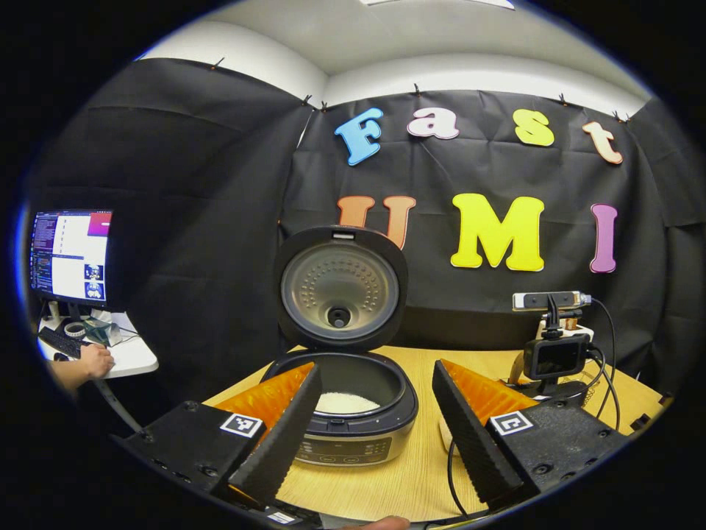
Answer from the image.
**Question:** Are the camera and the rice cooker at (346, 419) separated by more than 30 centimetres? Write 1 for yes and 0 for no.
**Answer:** 0

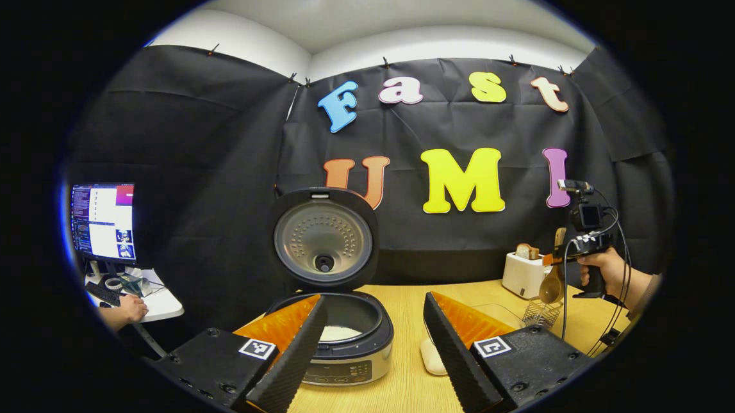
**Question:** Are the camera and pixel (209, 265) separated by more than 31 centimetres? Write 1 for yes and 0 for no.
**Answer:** 1

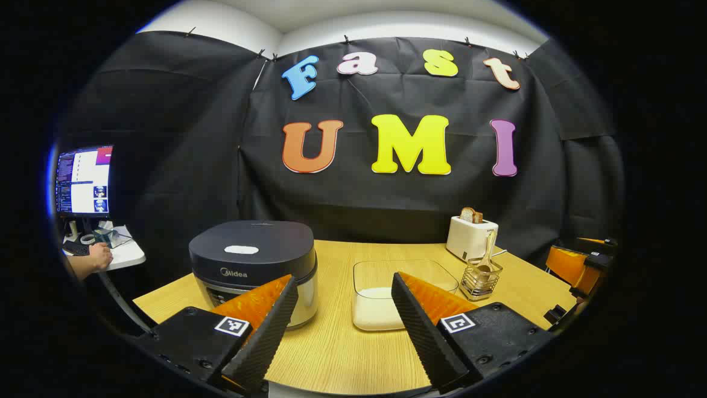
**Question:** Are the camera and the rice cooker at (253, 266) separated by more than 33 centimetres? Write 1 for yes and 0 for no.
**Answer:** 0

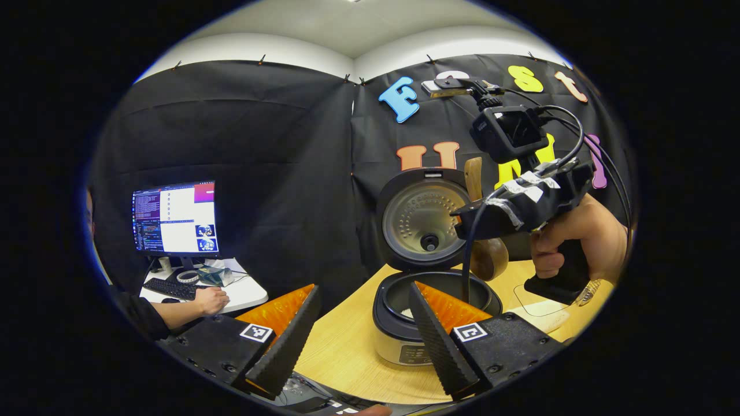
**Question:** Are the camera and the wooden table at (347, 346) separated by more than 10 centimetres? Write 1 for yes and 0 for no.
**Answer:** 1

